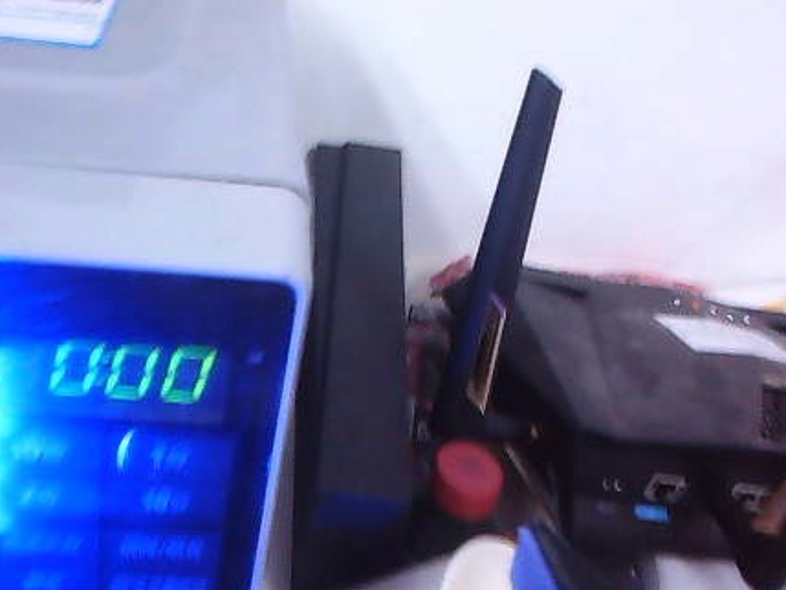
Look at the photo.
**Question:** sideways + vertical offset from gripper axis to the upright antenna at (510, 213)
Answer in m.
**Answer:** right by 0.113 m and down by 0.124 m

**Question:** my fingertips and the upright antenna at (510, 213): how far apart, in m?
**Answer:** roughly 0.321 m

